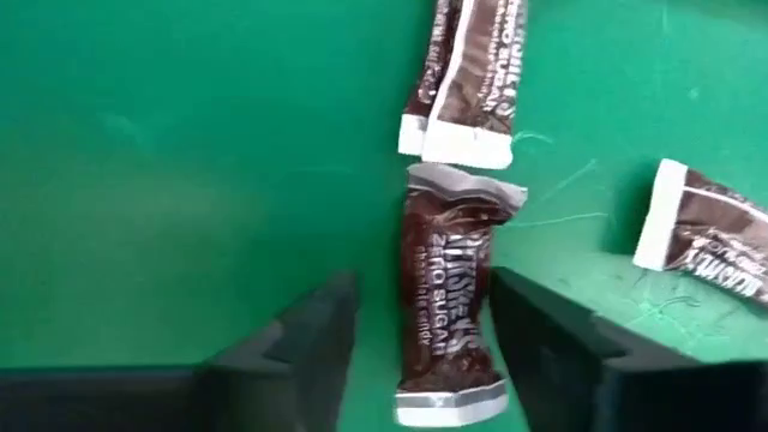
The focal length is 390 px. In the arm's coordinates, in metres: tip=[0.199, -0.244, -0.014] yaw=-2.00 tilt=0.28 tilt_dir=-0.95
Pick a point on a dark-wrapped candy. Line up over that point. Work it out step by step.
Dark-wrapped candy: pixel (450, 288)
Where the gripper would land: (429, 282)
Error right in the picture ≈ 0.001 m
Error up in the picture ≈ 0.004 m
Picture right, in the arm's axes = (cos(yaw), sin(yaw)) = (cos(-2.00), sin(-2.00)) = (-0.416, -0.909)
Picture up, in the arm's axes = (-sin(yaw), cos(yaw)) = (0.909, -0.416)
Move = error right · picture right + error up · picture up = 0.001 · (-0.416, -0.909) + 0.004 · (0.909, -0.416) = (0.003, -0.003) m
Target = tip + move = (0.199, -0.244) + (0.003, -0.003) = (0.202, -0.247) m
Distance to move = √(0.003² + (-0.003)²) = 0.004 m
Already lined up (within 0.02 m)? 0.004 < 0.02, so yes
